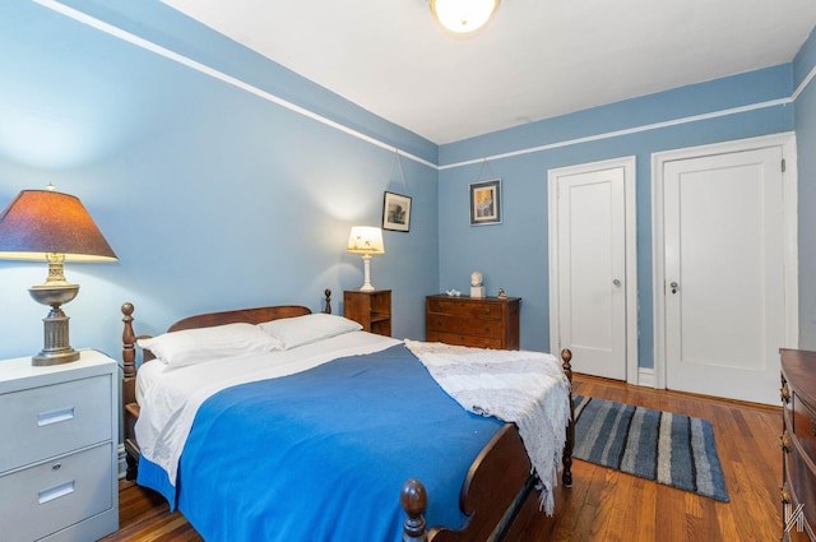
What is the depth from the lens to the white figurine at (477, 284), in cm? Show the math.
Edge pixels: (477, 270), (477, 298)
Physical span across the line of sight ~ 31.2 cm
Span in pixels = 298 - 270 = 28 px
Focal length ~ 360 px
Distance from the camera = focal length * physical span / span in pixels = 360 * 31.2 / 28 = 401.1 cm
